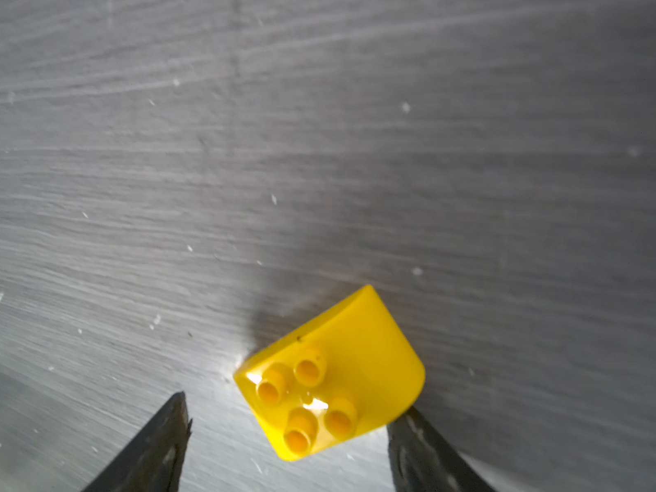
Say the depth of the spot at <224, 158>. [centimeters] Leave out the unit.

10.2

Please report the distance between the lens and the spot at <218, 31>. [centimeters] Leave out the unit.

9.6

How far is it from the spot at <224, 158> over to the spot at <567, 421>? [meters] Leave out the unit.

0.134

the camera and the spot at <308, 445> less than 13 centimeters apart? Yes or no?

yes

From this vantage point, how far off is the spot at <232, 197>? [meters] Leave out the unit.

0.103

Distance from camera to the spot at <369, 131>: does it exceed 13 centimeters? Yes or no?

no

